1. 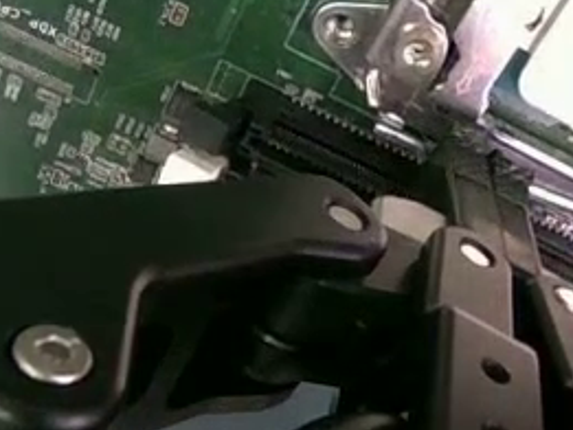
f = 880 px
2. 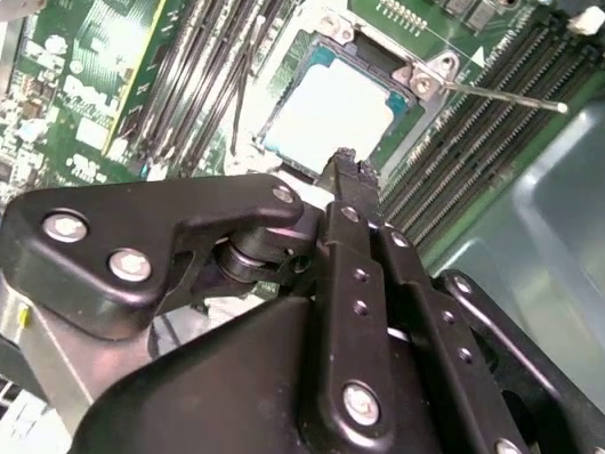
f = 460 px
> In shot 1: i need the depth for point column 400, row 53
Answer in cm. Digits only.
14.2
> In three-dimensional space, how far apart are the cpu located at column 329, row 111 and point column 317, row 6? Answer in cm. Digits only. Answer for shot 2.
4.2
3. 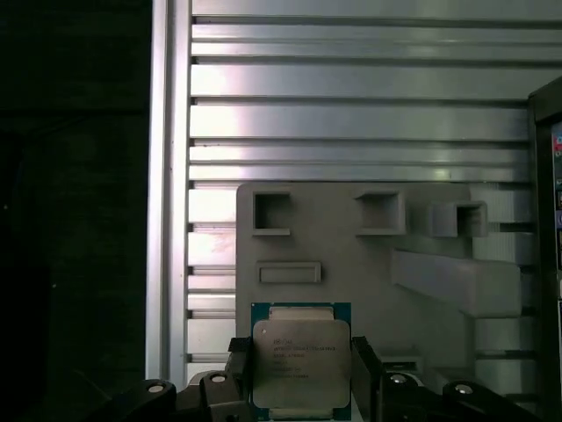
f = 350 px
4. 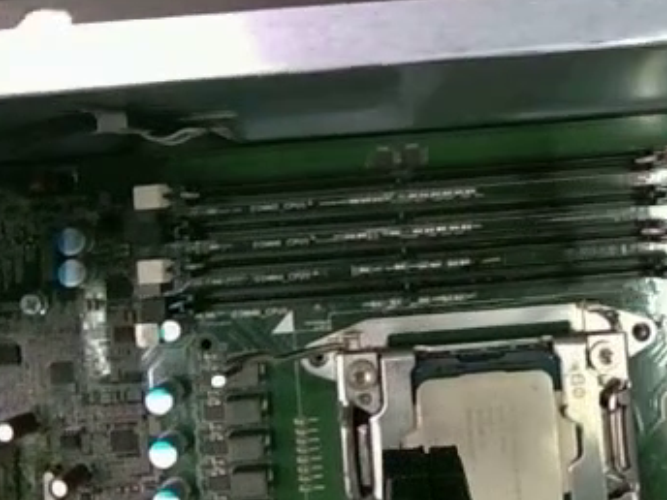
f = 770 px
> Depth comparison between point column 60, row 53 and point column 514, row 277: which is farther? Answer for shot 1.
point column 60, row 53
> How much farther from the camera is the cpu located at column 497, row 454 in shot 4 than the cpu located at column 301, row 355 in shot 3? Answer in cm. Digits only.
6.7
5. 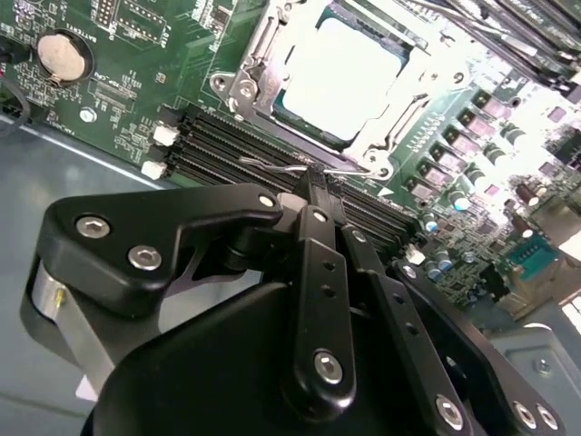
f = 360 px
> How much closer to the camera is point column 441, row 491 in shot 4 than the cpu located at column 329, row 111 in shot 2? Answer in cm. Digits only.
5.7
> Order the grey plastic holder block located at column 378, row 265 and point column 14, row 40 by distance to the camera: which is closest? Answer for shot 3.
grey plastic holder block located at column 378, row 265
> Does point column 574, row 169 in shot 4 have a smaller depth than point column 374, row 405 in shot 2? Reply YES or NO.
NO
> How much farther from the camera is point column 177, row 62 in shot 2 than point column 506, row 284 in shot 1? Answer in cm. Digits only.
8.2
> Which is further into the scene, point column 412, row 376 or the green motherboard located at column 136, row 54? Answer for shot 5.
green motherboard located at column 136, row 54
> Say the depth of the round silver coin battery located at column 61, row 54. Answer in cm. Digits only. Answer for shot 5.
15.7
